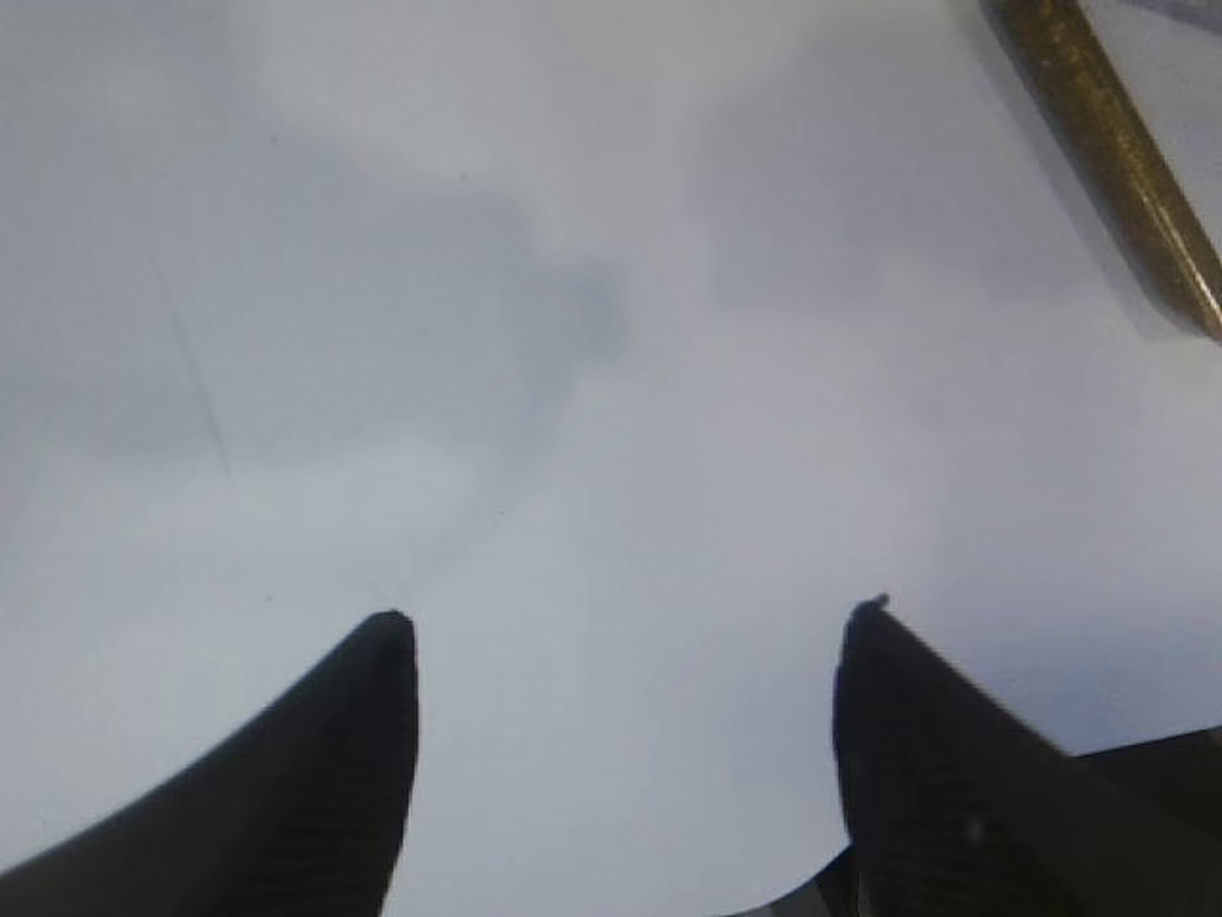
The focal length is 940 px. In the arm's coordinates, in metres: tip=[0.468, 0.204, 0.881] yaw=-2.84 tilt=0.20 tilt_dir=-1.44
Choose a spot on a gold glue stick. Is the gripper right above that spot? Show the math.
Gold glue stick: pixel (1117, 165)
Spot straight below the gripper: (606, 485)
Gap right in the picture ≈ 0.112 m
Gap up in the picture ≈ 0.075 m
Picture right, in the arm's axes = (cos(yaw), sin(yaw)) = (cos(-2.84), sin(-2.84)) = (-0.955, -0.297)
Picture up, in the arm's axes = (-sin(yaw), cos(yaw)) = (0.297, -0.955)
Move = gap right × picture right + gap up × picture up = 0.112 × (-0.955, -0.297) + 0.075 × (0.297, -0.955) = (-0.085, -0.105) m
Target = tip + move = (0.468, 0.204) + (-0.085, -0.105) = (0.383, 0.099) m
Distance to move = √((-0.085)² + (-0.105)²) = 0.135 m
Lined up (within 0.02 m)? 0.135 ≥ 0.02, so no
